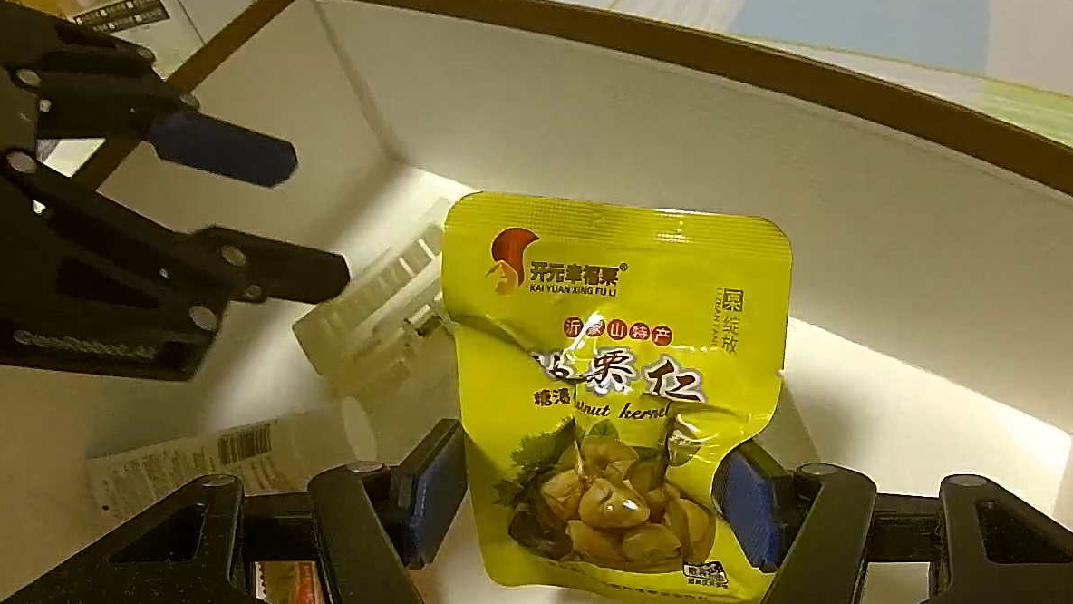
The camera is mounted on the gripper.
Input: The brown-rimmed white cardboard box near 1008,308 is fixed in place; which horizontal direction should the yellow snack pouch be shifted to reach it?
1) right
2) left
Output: 1
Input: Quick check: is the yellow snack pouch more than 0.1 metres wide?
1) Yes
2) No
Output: 2
